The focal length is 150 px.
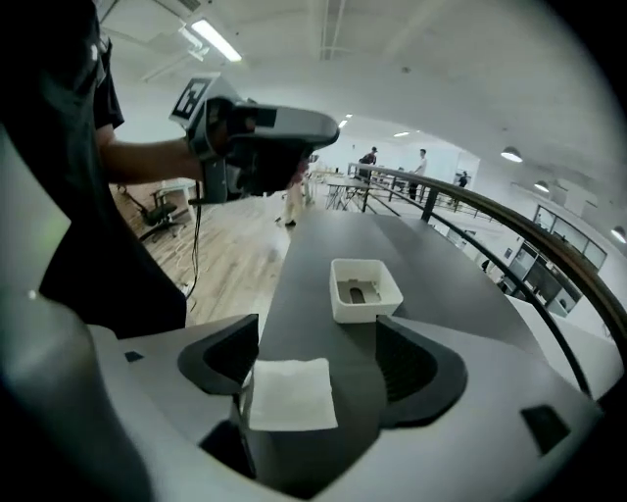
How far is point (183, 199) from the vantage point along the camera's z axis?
284.9 cm

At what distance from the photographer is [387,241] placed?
594 millimetres

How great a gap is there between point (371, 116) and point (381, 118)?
0.763 ft

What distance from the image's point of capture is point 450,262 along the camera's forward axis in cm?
49.5

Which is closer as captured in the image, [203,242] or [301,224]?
[301,224]

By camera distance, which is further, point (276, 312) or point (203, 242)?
point (203, 242)

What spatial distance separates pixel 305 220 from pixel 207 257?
1.63m

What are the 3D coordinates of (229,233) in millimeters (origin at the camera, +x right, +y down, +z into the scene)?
(-1344, -210, 2190)

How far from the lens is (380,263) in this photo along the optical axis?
0.35m

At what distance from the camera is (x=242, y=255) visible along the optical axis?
1.75 meters

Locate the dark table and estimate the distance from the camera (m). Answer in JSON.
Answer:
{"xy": [323, 244], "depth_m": 0.544}

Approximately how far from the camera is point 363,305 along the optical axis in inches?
9.98

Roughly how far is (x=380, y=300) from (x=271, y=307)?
0.847 ft

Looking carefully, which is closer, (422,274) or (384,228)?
(422,274)

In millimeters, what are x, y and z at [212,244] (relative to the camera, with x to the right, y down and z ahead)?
(-1468, -34, 1906)

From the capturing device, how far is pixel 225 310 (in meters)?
1.11

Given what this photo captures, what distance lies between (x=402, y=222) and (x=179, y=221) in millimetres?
3789

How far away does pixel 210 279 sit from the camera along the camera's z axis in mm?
1364
